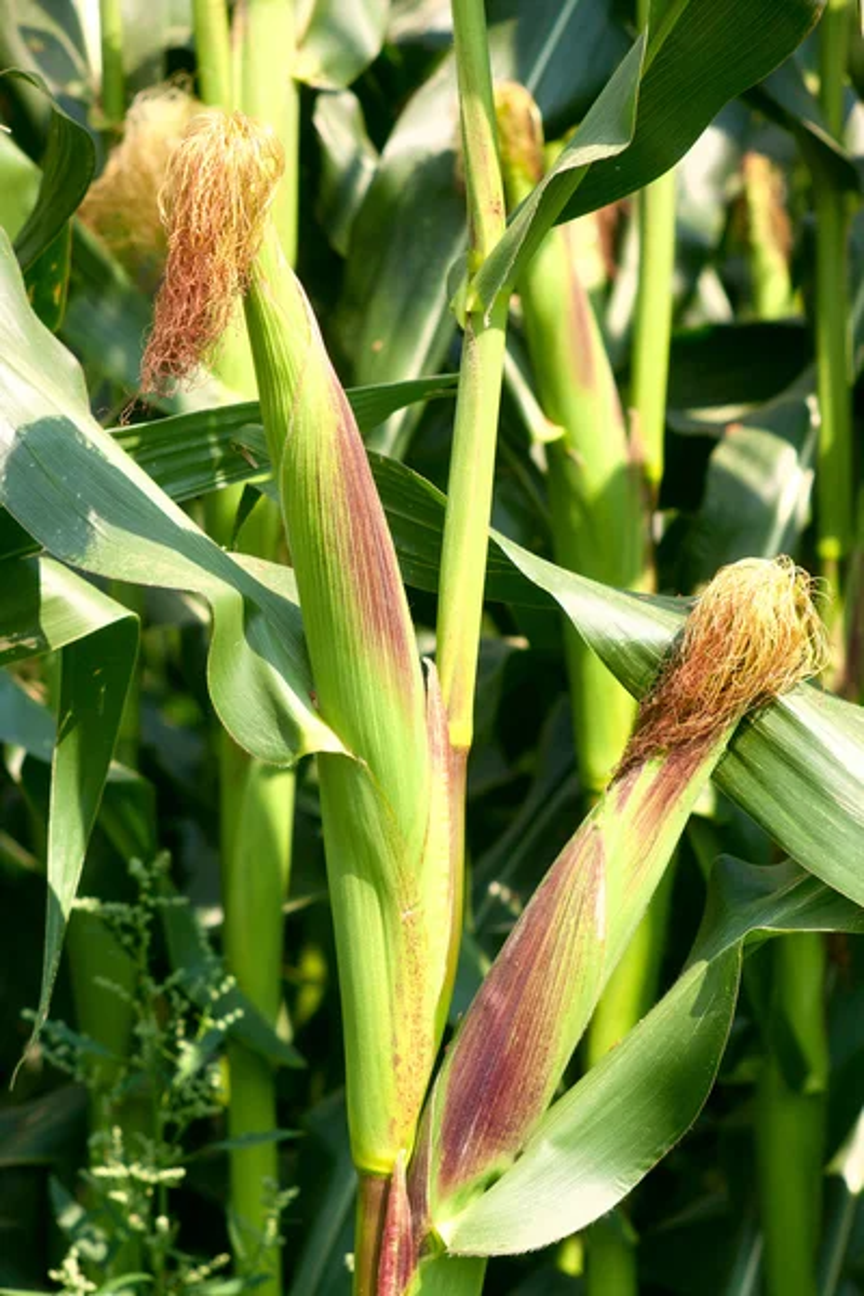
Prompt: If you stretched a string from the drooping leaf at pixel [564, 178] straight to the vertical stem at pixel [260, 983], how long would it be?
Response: The drooping leaf at pixel [564, 178] and the vertical stem at pixel [260, 983] are 0.38 metres apart.

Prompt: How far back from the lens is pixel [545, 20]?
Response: Pixel [545, 20] appears at a camera distance of 1.08 metres.

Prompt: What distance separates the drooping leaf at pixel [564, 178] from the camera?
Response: The camera is separated from the drooping leaf at pixel [564, 178] by 0.72 metres.

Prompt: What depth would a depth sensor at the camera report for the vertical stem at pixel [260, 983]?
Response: The vertical stem at pixel [260, 983] appears at a camera distance of 0.96 metres.

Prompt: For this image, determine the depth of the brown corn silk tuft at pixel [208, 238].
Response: The camera's distance to the brown corn silk tuft at pixel [208, 238] comes out to 0.68 metres.

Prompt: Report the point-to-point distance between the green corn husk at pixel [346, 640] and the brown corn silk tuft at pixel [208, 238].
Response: From the green corn husk at pixel [346, 640] to the brown corn silk tuft at pixel [208, 238] it is 0.12 metres.

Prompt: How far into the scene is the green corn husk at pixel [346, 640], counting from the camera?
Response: In this image, the depth of the green corn husk at pixel [346, 640] is roughly 0.67 metres.

